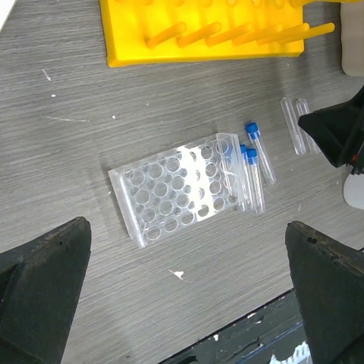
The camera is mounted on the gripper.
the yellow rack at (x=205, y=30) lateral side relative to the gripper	Right
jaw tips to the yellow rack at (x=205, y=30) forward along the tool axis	22 cm
